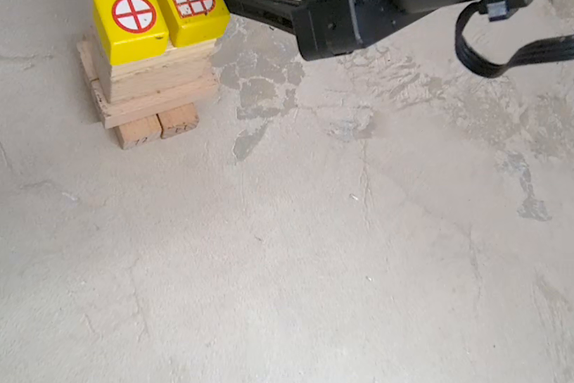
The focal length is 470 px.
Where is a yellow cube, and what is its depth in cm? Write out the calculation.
Location: (194, 8)
Endpoints: (163, 15), (222, 1)
Span in the image = √((222 - 163)² + (15 - 1)²) = 61 px
Actual span ≈ 3.2 cm
Depth = focal length · actual span / span in the image = 470 · 3.2 / 61 = 24.7 cm
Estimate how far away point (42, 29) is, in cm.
31.2
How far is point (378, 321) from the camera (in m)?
0.312
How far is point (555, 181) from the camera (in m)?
0.408
